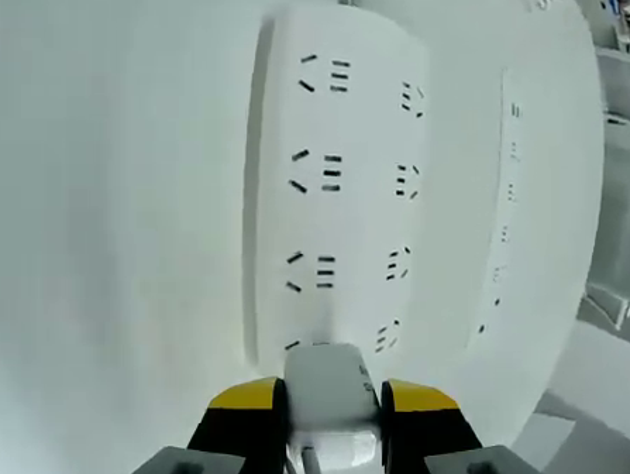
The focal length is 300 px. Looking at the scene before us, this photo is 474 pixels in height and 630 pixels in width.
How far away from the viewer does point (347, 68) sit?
4.68 inches

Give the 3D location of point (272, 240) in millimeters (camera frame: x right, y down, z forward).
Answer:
(-19, 1, 130)

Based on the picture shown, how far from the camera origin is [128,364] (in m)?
0.129

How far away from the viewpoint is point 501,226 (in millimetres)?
247

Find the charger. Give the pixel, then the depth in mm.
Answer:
[331, 388], 98 mm

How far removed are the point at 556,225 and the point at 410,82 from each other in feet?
1.179

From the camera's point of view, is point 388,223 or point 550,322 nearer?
point 388,223

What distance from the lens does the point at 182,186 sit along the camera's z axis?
0.127m

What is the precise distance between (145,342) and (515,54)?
395 mm

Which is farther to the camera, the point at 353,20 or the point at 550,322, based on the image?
the point at 550,322

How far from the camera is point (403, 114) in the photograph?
13.6 centimetres

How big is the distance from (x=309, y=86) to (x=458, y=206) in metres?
0.153

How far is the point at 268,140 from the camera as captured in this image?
0.124m

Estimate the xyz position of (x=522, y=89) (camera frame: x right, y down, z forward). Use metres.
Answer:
(0.213, -0.160, 0.229)

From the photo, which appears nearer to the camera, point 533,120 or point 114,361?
point 114,361

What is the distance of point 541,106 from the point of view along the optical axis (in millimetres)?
255

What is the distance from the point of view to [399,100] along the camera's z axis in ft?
0.435

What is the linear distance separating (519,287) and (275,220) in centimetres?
32.2
